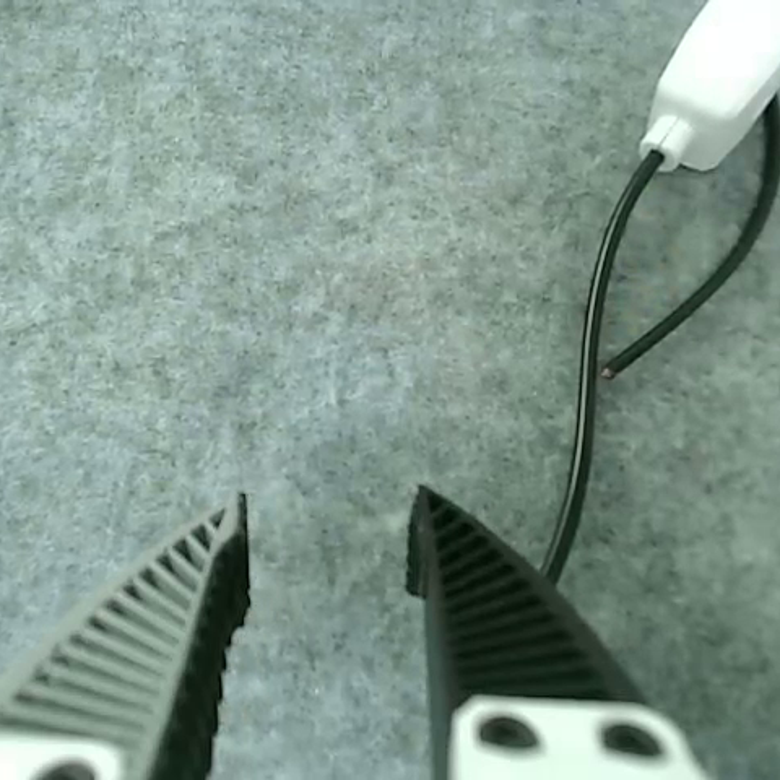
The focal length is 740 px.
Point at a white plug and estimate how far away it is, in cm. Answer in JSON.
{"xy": [741, 47], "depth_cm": 14.2}
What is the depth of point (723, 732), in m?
0.140
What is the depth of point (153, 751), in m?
0.072
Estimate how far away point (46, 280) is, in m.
0.167
